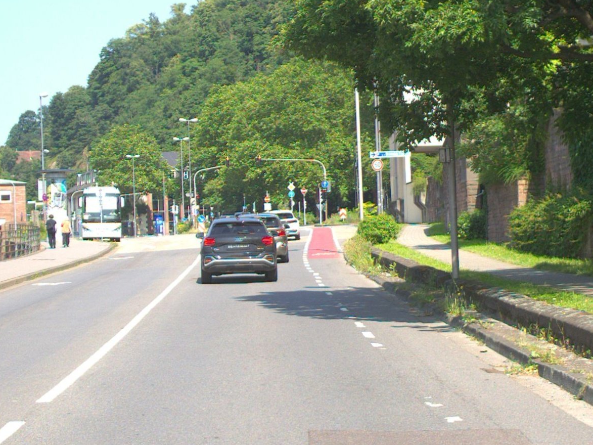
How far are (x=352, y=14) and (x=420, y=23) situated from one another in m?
2.18

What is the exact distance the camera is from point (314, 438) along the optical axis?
11.9m

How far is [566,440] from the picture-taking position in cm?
1182

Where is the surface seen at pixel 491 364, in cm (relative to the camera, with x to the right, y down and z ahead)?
(203, 147, 1804)

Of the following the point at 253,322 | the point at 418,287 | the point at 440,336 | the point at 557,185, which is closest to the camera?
the point at 440,336

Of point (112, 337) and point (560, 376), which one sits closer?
point (560, 376)

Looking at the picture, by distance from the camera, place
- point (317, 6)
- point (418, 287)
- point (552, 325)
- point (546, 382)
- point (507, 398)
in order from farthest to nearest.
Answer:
1. point (418, 287)
2. point (317, 6)
3. point (552, 325)
4. point (546, 382)
5. point (507, 398)

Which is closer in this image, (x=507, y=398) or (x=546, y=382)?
(x=507, y=398)

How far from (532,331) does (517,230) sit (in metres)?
31.4

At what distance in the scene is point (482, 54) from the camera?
87.6 feet

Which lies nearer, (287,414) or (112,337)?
(287,414)

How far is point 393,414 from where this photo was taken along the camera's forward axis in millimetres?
13553

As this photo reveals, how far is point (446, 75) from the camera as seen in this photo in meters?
24.3

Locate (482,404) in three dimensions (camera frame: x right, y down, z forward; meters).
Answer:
(1.52, 1.48, 14.19)

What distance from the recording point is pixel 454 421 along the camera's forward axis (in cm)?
1305

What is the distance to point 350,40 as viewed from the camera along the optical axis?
27.7m

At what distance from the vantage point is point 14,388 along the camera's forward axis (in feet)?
53.0

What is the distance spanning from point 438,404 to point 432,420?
1432 millimetres

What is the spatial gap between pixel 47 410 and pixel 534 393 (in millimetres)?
4202

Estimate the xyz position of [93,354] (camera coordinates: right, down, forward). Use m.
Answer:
(-2.36, 1.52, 20.13)

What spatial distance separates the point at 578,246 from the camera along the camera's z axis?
40.1 metres

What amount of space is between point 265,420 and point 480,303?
46.1 ft

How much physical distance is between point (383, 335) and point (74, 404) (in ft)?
27.9
